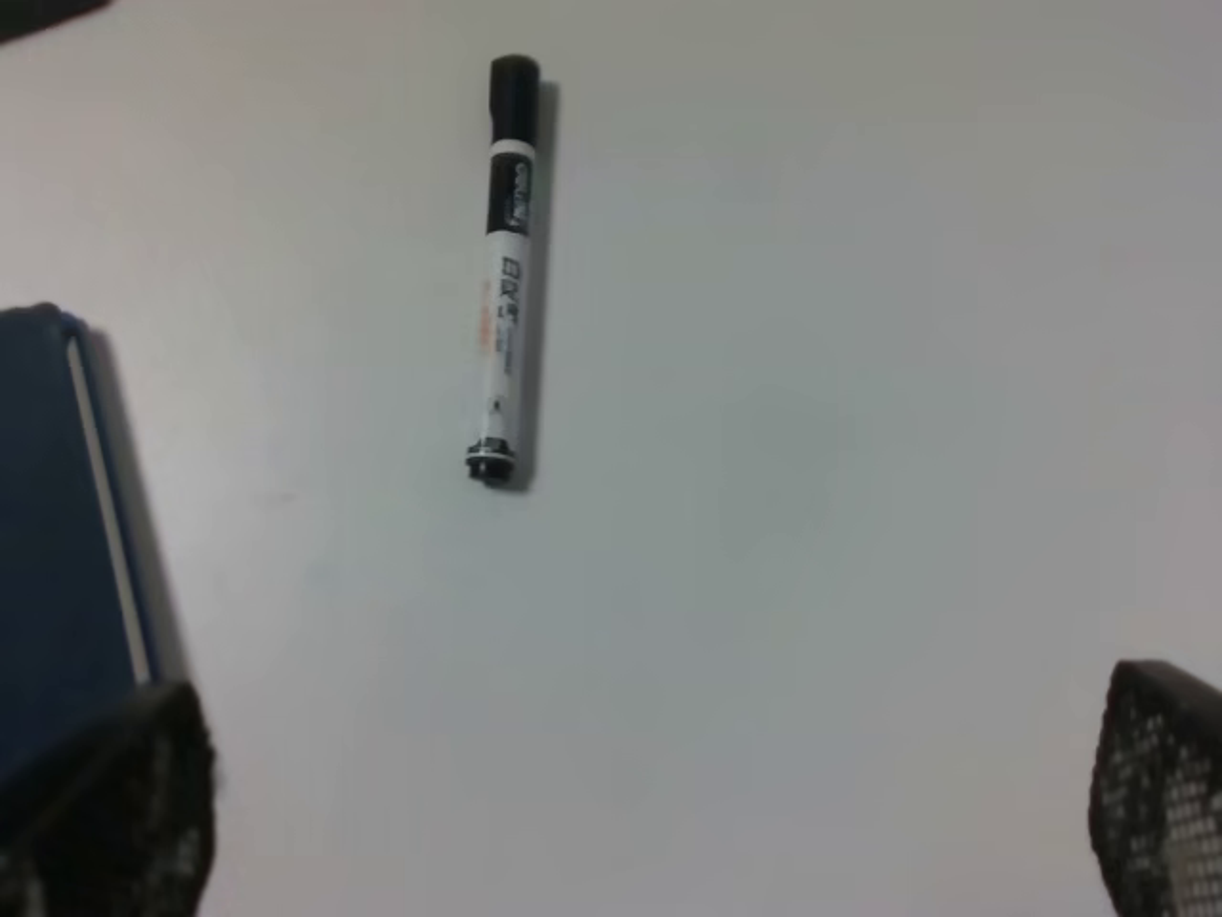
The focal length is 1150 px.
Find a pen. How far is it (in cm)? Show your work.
Position in the image: (516, 75)
Edges: (490, 484), (517, 57)
Apparent span = √((517 - 490)² + (484 - 57)²) = 428 px
Actual span ≈ 14.3 cm
Depth = focal length × actual span / apparent span = 1150 × 14.3 / 428 = 38.4 cm
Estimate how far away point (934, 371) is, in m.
0.37
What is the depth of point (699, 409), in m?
0.37
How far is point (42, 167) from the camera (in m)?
0.40
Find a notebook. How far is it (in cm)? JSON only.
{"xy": [73, 629], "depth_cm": 34.3}
